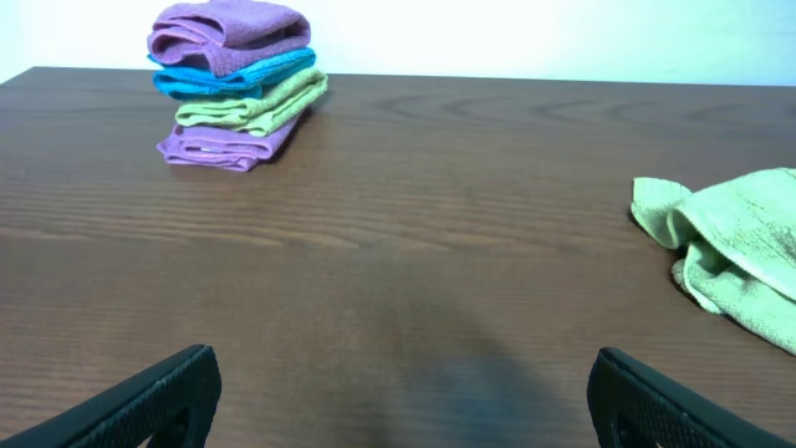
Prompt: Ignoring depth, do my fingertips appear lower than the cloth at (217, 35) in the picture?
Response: Yes.

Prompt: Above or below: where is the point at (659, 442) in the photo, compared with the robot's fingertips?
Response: The point at (659, 442) appears below the robot's fingertips in the photo.

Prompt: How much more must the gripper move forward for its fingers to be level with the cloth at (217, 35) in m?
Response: Around 0.330 meters to go.

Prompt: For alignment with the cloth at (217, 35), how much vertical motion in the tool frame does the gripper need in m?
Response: Should be 0.066 meters up.

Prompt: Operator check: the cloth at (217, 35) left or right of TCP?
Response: My answer: left.

